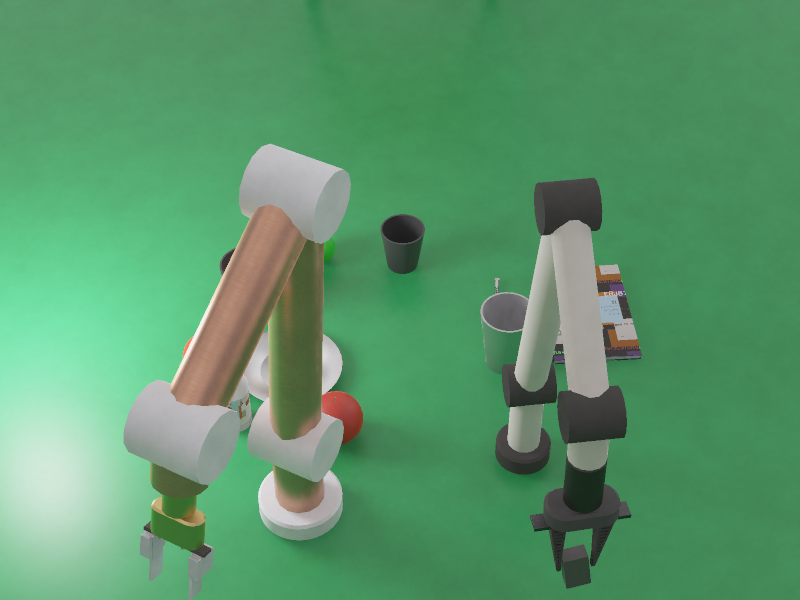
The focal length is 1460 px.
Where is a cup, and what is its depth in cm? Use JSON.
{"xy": [502, 328], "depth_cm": 234.7}
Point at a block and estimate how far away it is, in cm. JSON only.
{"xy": [575, 566], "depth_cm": 187.7}
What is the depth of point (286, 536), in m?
2.104
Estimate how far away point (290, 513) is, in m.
2.102
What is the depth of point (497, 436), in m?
2.205
